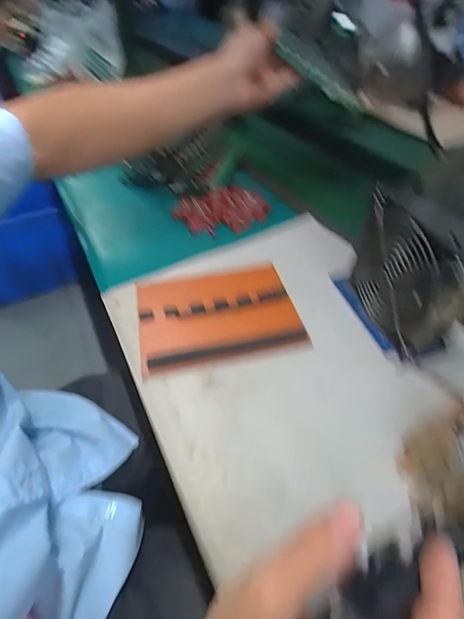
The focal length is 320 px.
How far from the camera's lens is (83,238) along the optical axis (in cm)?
47.5

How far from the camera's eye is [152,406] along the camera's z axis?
293 millimetres

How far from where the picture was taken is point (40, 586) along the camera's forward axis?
1.028ft

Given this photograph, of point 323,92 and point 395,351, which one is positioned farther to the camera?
point 323,92

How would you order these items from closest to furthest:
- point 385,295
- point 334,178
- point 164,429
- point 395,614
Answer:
point 395,614 → point 164,429 → point 385,295 → point 334,178

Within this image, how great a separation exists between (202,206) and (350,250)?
0.217m

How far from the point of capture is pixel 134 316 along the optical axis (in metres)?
0.356

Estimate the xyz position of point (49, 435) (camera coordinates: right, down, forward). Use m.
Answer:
(-0.239, 0.165, 0.425)

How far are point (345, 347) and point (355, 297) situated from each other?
0.222ft

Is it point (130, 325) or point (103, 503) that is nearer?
point (130, 325)

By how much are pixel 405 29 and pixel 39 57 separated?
0.986m

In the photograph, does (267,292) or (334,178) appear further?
(334,178)

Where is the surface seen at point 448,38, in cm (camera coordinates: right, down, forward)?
(114.7, -143.0, 171.7)

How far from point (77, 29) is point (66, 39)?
0.085 meters

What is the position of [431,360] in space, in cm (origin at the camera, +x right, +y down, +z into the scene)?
(19.5, 5.0, 31.8)

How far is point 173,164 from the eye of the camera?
51.2 cm

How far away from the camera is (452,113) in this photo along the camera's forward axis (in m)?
0.875

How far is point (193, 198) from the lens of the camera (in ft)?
1.579

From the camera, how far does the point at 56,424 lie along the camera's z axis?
42.9 centimetres

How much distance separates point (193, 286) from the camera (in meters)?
0.391

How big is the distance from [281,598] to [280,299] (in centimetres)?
26.7

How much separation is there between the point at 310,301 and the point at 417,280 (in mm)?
130

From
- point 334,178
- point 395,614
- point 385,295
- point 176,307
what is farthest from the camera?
point 334,178
